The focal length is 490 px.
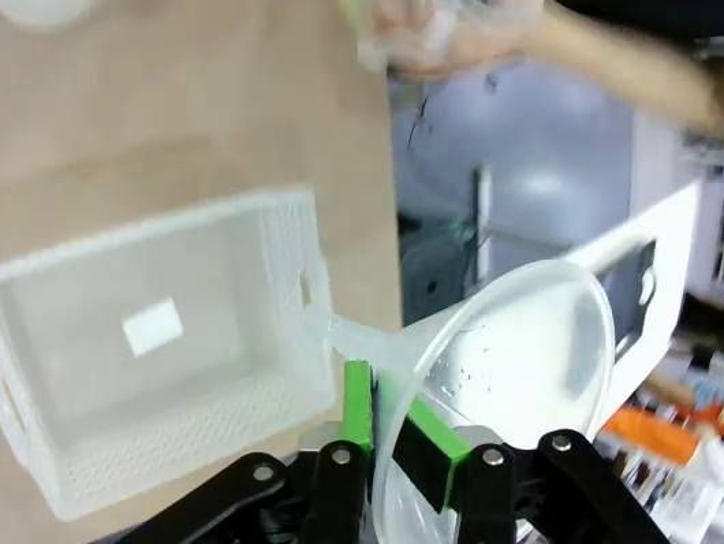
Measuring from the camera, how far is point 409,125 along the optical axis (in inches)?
66.92

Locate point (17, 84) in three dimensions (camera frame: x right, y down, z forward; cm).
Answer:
(-26.6, -14.4, 29.7)

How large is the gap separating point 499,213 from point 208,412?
189.4 cm

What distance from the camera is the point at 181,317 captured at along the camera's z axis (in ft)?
1.43

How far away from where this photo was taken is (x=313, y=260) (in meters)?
0.43

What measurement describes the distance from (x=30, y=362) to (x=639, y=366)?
150.9 cm

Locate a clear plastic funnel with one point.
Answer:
(511, 368)

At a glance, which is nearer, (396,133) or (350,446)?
(350,446)

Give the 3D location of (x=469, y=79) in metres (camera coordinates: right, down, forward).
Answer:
(0.424, -0.759, 1.834)

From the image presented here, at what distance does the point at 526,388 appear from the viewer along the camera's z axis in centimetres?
22.2

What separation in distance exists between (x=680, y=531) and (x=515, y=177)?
263.2 centimetres

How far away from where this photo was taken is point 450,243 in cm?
133.5

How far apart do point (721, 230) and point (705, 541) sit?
396.7cm

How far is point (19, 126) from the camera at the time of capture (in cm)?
30.8

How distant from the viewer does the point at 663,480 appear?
3.20 m

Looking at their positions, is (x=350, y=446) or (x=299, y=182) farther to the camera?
(x=299, y=182)

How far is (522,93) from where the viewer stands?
2064mm

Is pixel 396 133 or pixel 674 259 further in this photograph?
pixel 396 133
